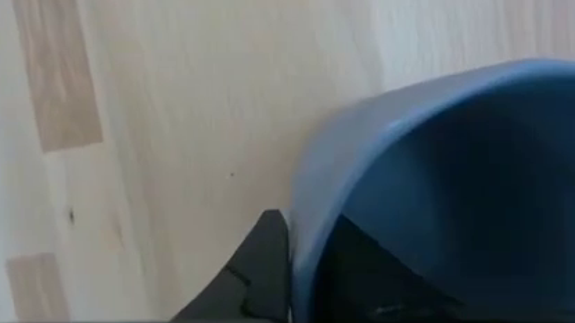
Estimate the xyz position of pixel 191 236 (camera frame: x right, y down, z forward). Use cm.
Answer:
(-7.1, 5.5, 32.6)

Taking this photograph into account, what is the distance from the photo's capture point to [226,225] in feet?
1.07

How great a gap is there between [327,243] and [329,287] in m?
0.01

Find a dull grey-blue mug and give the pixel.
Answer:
(495,203)

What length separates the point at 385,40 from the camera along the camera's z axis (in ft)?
1.07

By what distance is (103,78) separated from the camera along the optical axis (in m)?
0.31

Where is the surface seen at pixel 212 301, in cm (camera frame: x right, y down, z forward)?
(-1.1, 2.0, 6.3)

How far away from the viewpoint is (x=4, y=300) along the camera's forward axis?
12.57 inches

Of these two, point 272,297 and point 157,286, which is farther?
point 157,286

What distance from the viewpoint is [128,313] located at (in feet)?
1.07

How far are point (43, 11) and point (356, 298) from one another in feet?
1.07

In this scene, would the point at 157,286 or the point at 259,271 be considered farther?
the point at 157,286

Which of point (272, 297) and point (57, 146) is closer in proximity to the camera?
point (272, 297)

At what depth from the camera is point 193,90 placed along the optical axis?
318 mm

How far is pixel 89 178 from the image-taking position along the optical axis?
317 mm

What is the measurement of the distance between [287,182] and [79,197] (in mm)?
153

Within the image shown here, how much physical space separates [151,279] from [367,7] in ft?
0.83

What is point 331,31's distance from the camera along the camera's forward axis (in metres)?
0.32
